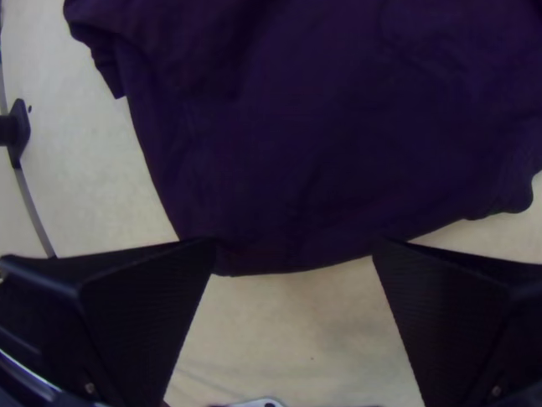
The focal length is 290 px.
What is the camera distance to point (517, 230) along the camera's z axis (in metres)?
0.11

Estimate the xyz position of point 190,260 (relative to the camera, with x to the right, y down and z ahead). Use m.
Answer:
(-0.027, 0.019, 0.093)

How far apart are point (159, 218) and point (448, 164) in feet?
0.49

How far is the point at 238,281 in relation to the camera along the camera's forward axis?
0.15 m

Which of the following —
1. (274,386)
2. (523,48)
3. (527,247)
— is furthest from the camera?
(274,386)

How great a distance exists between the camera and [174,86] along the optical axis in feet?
0.39

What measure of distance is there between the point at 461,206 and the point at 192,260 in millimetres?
112

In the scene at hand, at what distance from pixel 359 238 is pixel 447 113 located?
0.222 feet

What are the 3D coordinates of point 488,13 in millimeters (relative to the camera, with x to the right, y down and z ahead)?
(104, -89, 85)

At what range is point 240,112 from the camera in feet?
0.38

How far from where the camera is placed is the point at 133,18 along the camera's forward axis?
0.319 ft

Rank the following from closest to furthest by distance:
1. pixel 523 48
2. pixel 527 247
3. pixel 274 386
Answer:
pixel 523 48
pixel 527 247
pixel 274 386

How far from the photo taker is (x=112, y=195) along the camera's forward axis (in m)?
0.16

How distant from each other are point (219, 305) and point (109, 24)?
15.8cm

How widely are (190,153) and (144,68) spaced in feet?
0.16

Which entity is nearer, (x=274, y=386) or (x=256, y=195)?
(x=256, y=195)

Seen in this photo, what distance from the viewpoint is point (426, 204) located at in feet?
0.35

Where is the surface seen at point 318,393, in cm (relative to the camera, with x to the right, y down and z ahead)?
(2.8, 12.8, 15.9)

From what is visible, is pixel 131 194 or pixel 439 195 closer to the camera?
pixel 439 195

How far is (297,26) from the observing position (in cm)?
10.6

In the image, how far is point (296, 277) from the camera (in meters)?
0.14

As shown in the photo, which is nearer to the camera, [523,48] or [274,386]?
[523,48]

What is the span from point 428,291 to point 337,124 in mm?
73
